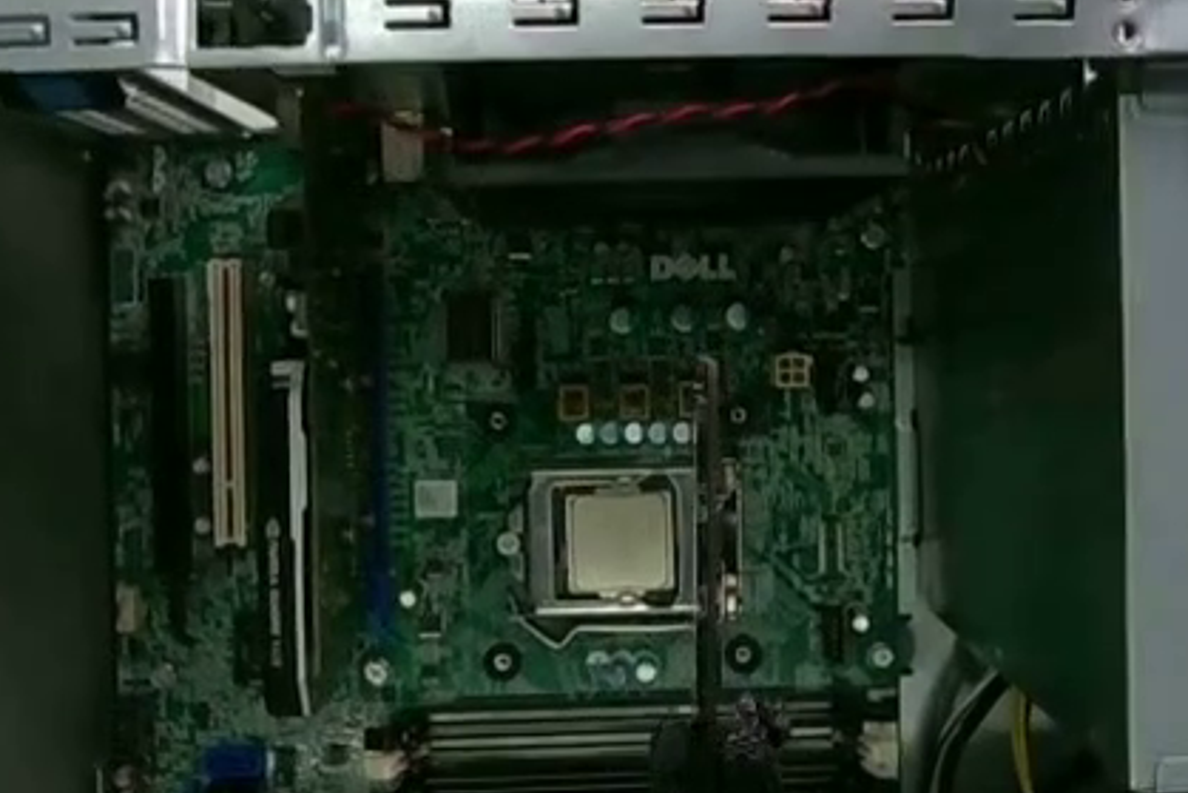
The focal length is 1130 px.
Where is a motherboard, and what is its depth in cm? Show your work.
Pixel: (407, 518)
Edges: (117, 542), (896, 542)
Apparent span = 896 - 117 = 779 px
True span ≈ 24.3 cm
Depth = focal length * true span / apparent span = 1130 * 24.3 / 779 = 35.2 cm
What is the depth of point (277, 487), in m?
0.280
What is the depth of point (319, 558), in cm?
28.1
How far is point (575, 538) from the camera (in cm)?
34.8
